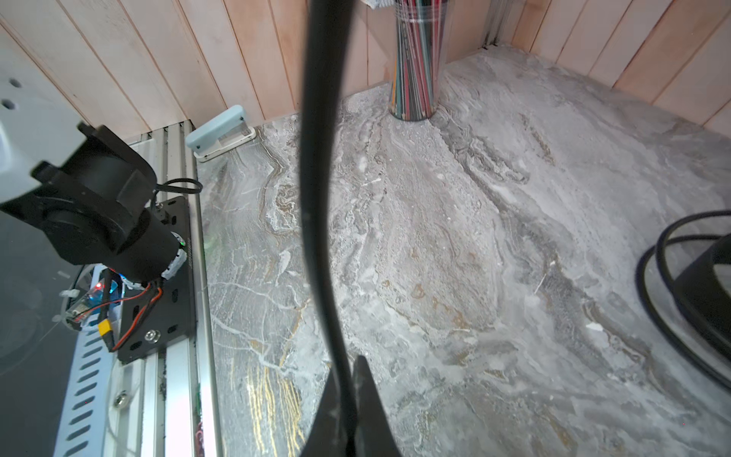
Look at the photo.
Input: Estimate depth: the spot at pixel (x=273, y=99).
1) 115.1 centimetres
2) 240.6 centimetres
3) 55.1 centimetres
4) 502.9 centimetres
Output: 3) 55.1 centimetres
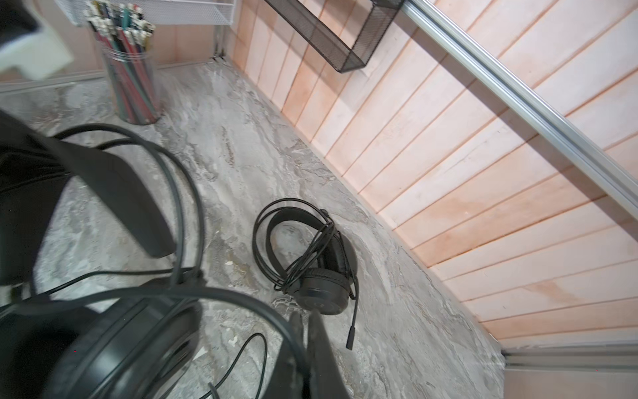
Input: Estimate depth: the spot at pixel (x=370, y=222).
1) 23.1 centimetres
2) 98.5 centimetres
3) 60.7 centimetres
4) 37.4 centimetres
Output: 3) 60.7 centimetres
